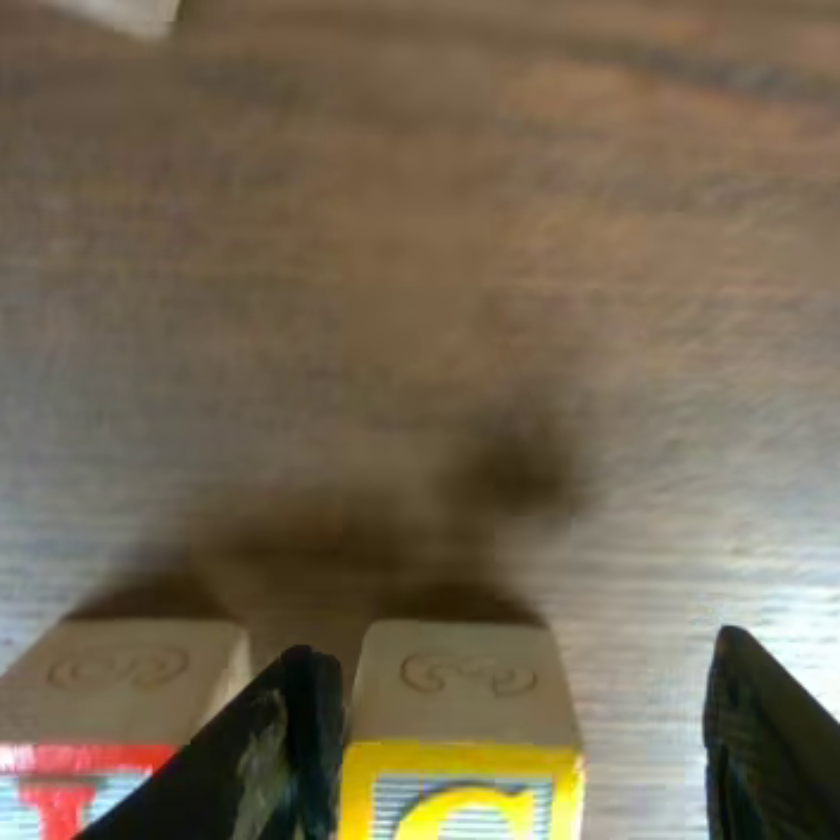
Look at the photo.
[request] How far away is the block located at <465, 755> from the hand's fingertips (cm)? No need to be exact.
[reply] 1
